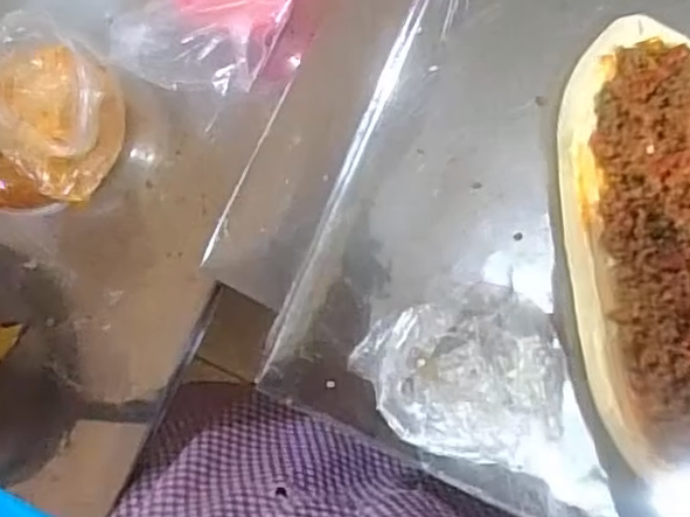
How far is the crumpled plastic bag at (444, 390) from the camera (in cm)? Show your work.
Edge pixels: (348, 367), (565, 367)
Actual size ~ 10.5 cm
Apparent size = 565 - 348 = 217 px
Focal length ~ 760 px
Depth = focal length * actual size / apparent size = 760 * 10.5 / 217 = 36.8 cm
